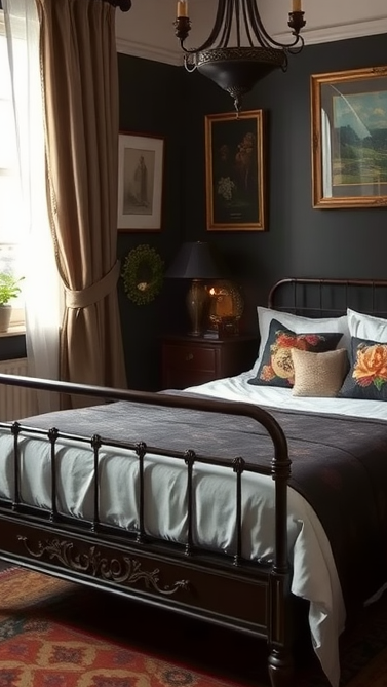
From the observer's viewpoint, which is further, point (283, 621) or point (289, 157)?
point (289, 157)

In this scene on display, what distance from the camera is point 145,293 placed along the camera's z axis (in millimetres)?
5819

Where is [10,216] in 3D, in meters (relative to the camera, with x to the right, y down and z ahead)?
(-1.04, -0.72, 5.16)

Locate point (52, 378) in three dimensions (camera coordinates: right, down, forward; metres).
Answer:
(-0.78, 0.19, 5.11)

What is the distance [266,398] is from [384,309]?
1143 millimetres

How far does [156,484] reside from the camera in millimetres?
3061

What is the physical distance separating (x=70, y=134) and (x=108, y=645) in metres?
2.86

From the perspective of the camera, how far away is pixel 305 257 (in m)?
5.58

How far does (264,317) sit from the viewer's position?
5.28 m

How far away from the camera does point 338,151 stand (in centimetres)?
532

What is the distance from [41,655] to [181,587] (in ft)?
2.00

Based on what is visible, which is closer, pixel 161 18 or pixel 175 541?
pixel 175 541

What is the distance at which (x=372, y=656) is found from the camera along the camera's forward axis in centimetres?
317

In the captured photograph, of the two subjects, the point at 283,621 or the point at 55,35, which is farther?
the point at 55,35

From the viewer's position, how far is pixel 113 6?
17.3 feet

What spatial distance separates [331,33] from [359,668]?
3667 mm

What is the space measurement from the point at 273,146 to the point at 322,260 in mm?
813

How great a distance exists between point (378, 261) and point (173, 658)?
2851 mm

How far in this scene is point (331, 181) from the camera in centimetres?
538

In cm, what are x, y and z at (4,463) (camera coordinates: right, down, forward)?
(-71, 45, 349)

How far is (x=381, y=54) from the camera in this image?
5137mm
